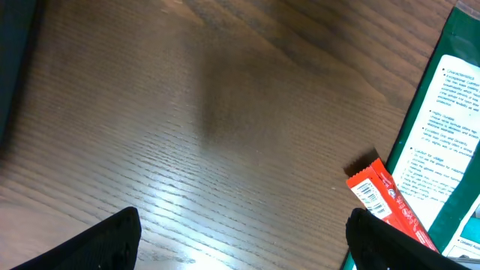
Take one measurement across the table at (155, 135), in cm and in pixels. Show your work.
Actual size: about 30.8 cm
Edges: (13, 135), (397, 135)
Apparent size = 397 - 13 = 384 px
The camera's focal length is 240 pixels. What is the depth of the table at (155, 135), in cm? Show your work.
Distance = focal length * actual size / apparent size = 240 * 30.8 / 384 = 19.2 cm
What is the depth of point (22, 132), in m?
0.186
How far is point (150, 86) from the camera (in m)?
0.188
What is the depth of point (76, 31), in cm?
18.1
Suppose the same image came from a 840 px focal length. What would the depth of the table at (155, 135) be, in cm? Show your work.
Distance = focal length * actual size / apparent size = 840 * 30.8 / 384 = 67.4 cm
